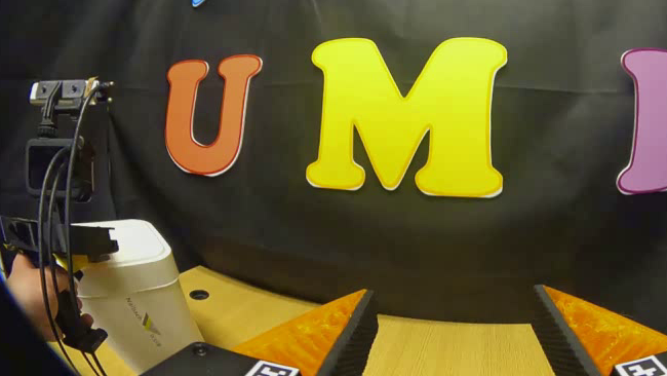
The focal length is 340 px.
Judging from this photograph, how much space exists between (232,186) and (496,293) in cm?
59.6

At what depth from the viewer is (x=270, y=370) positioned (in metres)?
0.084

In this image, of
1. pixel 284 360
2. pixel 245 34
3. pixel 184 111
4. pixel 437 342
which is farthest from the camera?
pixel 184 111

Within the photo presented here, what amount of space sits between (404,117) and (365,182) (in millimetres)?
144

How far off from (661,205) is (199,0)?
1223 mm

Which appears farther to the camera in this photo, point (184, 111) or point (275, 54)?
point (184, 111)

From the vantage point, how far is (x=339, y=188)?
1.967ft

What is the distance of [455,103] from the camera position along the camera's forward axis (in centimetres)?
48.7

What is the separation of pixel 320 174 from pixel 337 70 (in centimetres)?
21.5

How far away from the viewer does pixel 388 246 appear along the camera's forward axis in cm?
59.6

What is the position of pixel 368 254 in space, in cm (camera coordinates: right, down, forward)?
(6.2, 14.3, 61.9)

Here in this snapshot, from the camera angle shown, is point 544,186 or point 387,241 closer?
point 544,186

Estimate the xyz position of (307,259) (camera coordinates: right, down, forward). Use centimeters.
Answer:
(-6.2, 16.7, 68.1)

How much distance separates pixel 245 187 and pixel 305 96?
9.91 inches

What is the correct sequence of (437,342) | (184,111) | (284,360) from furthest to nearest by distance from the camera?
1. (184,111)
2. (437,342)
3. (284,360)

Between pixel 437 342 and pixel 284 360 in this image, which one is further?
pixel 437 342

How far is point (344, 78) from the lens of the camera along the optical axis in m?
0.564

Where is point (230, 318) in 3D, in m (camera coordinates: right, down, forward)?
(-0.265, 0.335, 0.681)

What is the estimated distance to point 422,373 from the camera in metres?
0.496

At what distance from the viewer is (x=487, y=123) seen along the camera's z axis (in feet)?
1.543

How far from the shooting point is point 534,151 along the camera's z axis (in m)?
0.449

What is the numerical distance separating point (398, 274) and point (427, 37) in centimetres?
50.2

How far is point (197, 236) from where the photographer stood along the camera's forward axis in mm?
810
